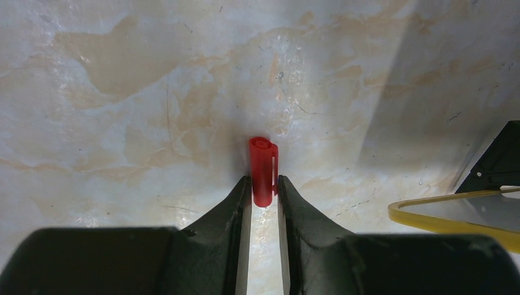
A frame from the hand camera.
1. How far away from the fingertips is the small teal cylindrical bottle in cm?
no small teal cylindrical bottle in this image
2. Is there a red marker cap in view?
yes
